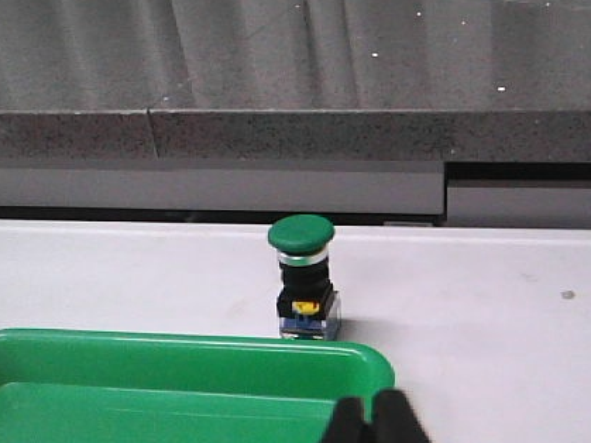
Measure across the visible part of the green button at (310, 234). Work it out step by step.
Actual size ≈ 3.6 cm
Opposite edges: (268, 234), (333, 234)
Size in the image = 333 − 268 = 65 px
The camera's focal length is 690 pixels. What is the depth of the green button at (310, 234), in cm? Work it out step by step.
Distance = focal length × actual size / size in the image = 690 × 3.6 / 65 = 38.2 cm
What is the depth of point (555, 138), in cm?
49.0
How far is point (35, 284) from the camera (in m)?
0.510
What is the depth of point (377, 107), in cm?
50.9
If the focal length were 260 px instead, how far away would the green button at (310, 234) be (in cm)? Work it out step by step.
Distance = focal length × actual size / size in the image = 260 × 3.6 / 65 = 14.4 cm
